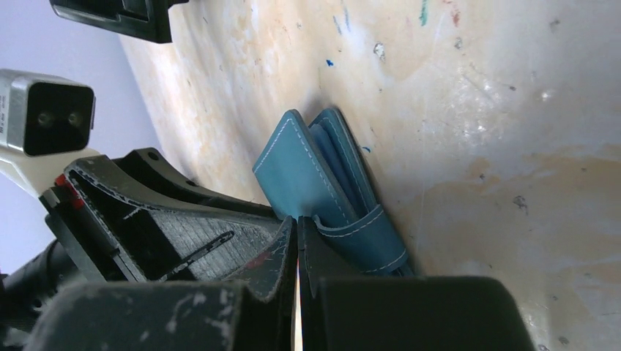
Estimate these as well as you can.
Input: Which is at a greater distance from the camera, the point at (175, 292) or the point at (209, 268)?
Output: The point at (209, 268).
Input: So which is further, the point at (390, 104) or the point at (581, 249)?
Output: The point at (390, 104).
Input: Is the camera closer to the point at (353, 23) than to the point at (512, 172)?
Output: No.
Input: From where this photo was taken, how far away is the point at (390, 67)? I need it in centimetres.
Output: About 8.7 centimetres.
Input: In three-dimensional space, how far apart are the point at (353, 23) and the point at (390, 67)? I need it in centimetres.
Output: About 1.8 centimetres.
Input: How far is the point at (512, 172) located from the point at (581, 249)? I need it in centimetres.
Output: About 2.0 centimetres.
